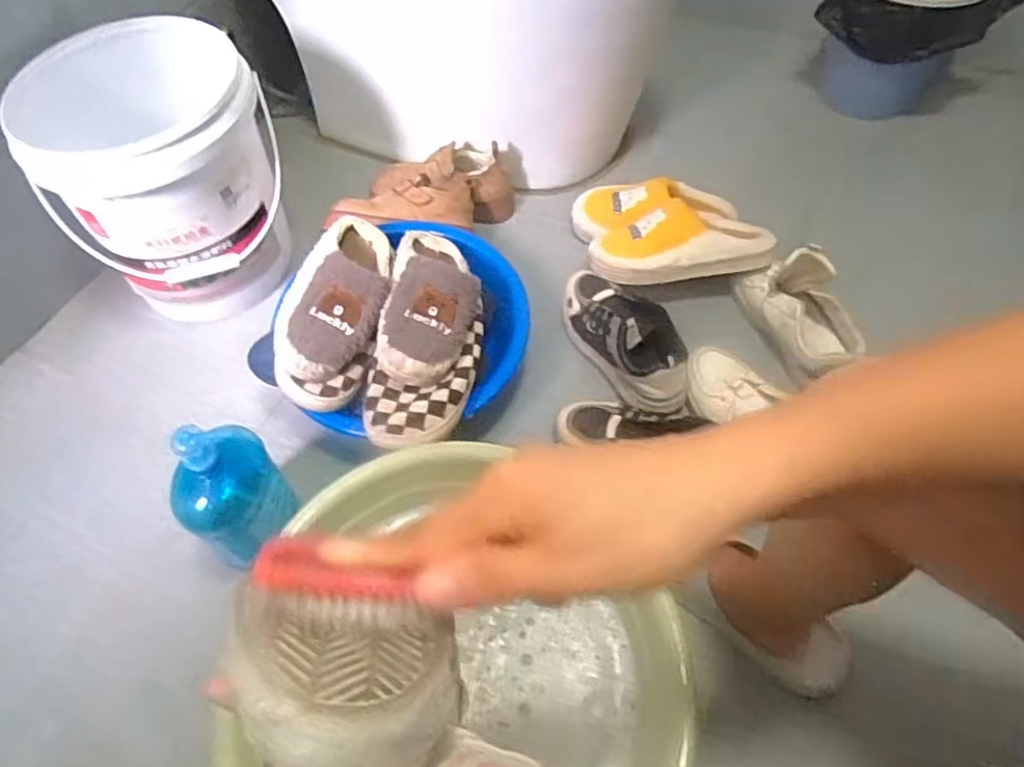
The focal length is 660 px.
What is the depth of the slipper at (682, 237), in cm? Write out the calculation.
Edge pixels: (589, 259), (773, 234)
Physical size parallel to the image plane ≈ 26.8 cm
Apparent size = √((773 - 589)² + (259 - 234)²) = 186 px
Distance from the camera = focal length × physical size / apparent size = 660 × 26.8 / 186 = 95.1 cm
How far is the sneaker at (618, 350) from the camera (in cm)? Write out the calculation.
Edge pixels: (572, 274), (685, 409)
Physical size parallel to the image plane ≈ 23.8 cm
Apparent size = √((685 - 572)² + (409 - 274)²) = 176 px
Distance from the camera = focal length × physical size / apparent size = 660 × 23.8 / 176 = 89.2 cm
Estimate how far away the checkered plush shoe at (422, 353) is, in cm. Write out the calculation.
Edge pixels: (439, 234), (394, 450)
Physical size parallel to the image plane ≈ 27.4 cm
Apparent size = √((439 - 394)² + (450 - 234)²) = 221 px
Distance from the camera = focal length × physical size / apparent size = 660 × 27.4 / 221 = 81.8 cm
